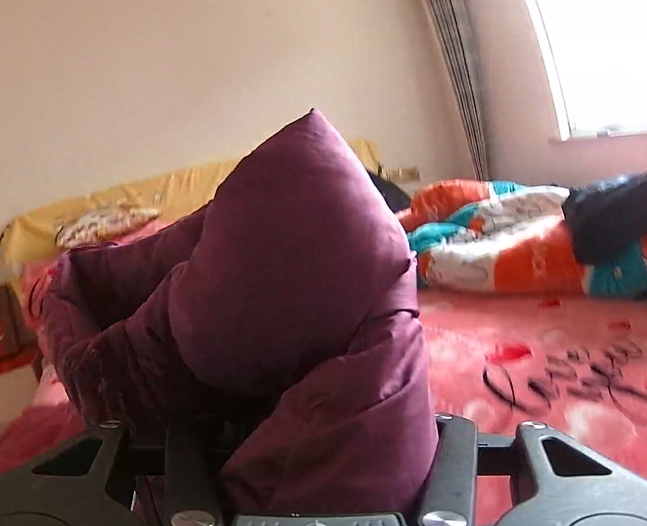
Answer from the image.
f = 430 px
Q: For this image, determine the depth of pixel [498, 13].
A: 1.93 m.
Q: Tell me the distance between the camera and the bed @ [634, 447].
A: 0.29 m.
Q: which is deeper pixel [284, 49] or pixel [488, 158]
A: Pixel [488, 158].
